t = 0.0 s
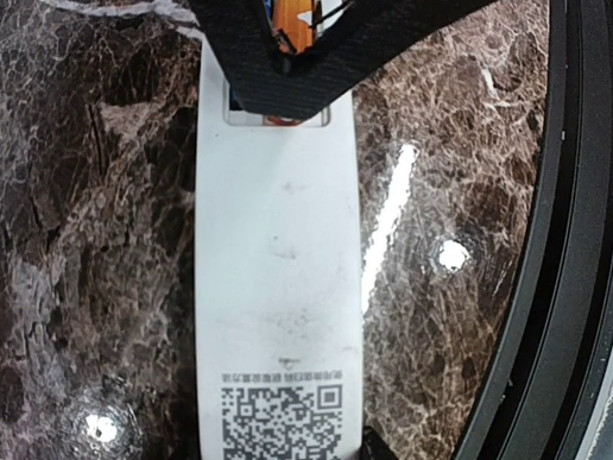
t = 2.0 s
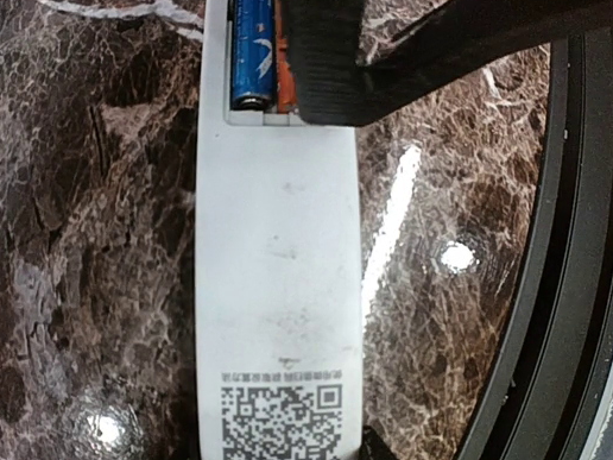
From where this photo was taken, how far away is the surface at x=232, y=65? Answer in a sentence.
The surface at x=232, y=65 appears at a camera distance of 9.0 centimeters.
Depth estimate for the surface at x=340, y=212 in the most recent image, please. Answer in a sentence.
The distance between the lens and the surface at x=340, y=212 in the most recent image is 8.6 centimeters.
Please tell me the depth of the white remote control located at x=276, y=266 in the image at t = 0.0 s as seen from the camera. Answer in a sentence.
In camera coordinates, the white remote control located at x=276, y=266 in the image at t = 0.0 s has a depth of 8.2 centimeters.
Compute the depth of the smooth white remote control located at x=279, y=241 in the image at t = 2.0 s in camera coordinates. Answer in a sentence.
The smooth white remote control located at x=279, y=241 in the image at t = 2.0 s sits 8.3 centimeters from the camera.
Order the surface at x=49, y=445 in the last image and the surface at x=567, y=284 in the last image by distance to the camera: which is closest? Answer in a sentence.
Between the surface at x=49, y=445 in the last image and the surface at x=567, y=284 in the last image, the one more in the foreground is the surface at x=49, y=445 in the last image.
